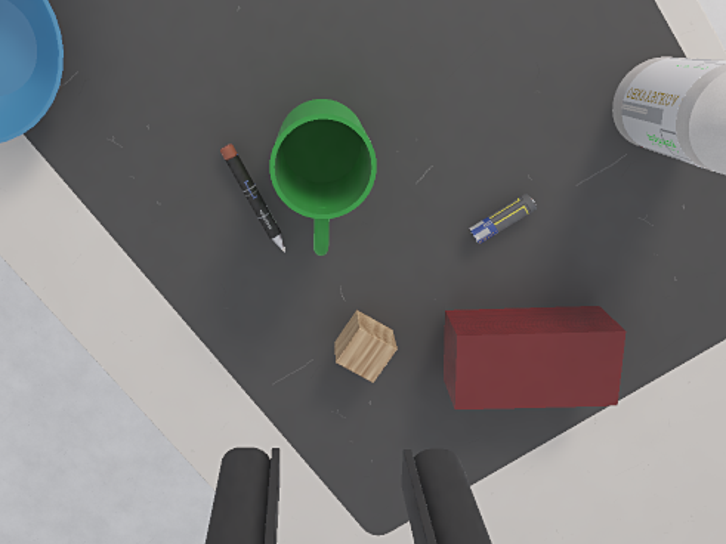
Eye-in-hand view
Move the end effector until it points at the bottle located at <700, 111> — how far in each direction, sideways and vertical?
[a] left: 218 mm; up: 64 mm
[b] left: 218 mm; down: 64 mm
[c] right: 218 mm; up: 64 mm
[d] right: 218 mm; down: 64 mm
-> c
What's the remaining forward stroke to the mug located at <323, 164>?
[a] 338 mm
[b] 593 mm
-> a
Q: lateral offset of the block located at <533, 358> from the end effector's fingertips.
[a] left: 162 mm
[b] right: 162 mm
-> b
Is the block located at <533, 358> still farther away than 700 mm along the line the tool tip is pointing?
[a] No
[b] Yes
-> a
